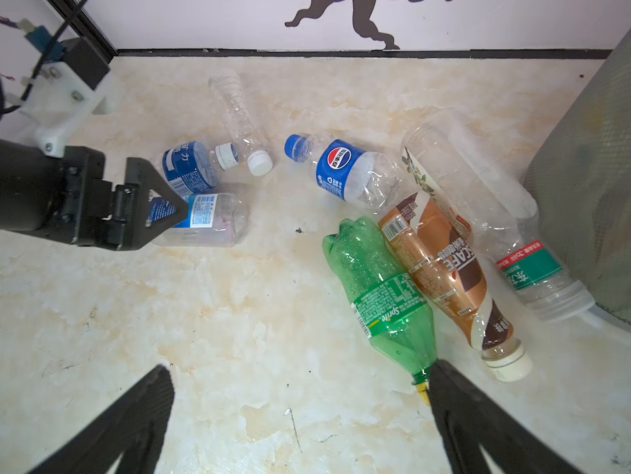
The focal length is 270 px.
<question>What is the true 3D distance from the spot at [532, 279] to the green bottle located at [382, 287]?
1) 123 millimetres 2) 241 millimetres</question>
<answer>1</answer>
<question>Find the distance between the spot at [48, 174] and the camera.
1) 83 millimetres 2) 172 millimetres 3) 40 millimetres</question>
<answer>2</answer>
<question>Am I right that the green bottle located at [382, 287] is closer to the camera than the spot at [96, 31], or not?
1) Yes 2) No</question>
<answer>1</answer>
